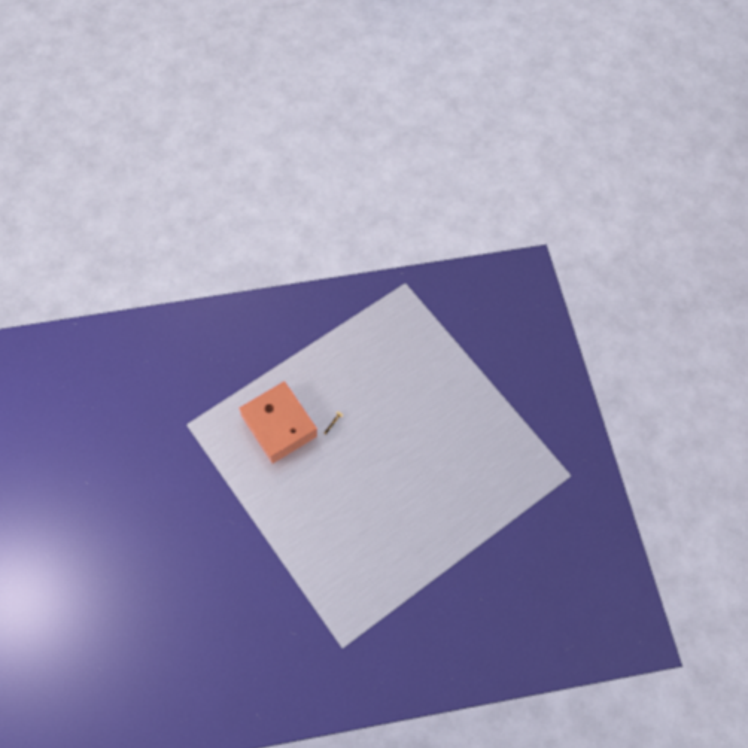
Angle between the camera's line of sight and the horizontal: 66 deg
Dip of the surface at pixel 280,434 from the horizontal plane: 0 deg
